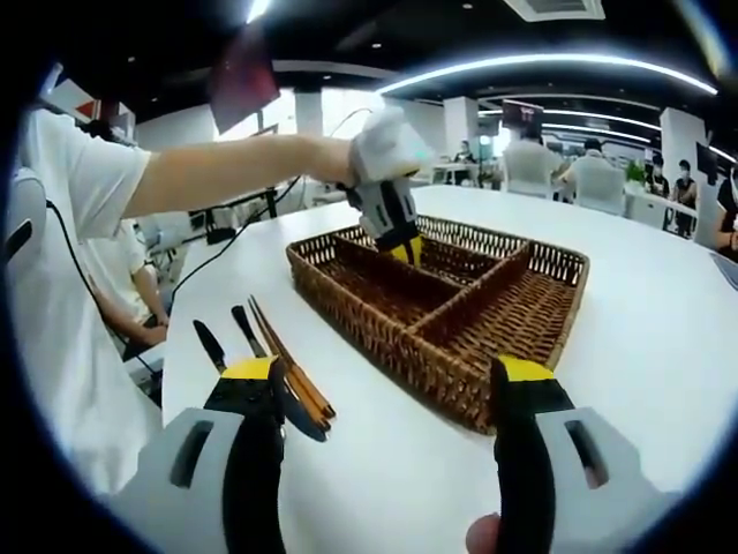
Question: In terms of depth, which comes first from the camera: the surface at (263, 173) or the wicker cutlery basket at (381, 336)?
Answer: Of the surface at (263, 173) and the wicker cutlery basket at (381, 336), the camera is closer to the wicker cutlery basket at (381, 336).

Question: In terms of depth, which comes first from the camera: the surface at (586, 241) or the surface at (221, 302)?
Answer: Of the surface at (586, 241) and the surface at (221, 302), the camera is closer to the surface at (221, 302).

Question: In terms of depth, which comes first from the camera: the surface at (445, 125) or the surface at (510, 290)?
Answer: Of the surface at (445, 125) and the surface at (510, 290), the camera is closer to the surface at (510, 290).

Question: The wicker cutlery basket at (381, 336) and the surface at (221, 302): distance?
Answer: The 3D distance between the wicker cutlery basket at (381, 336) and the surface at (221, 302) comes to 10.2 inches.

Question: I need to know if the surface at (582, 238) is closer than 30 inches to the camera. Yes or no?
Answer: Yes

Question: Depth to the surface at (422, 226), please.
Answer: The surface at (422, 226) appears at a camera distance of 17.7 inches.

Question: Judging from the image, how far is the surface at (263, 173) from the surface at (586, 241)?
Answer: The direct distance between the surface at (263, 173) and the surface at (586, 241) works out to 24.0 inches.

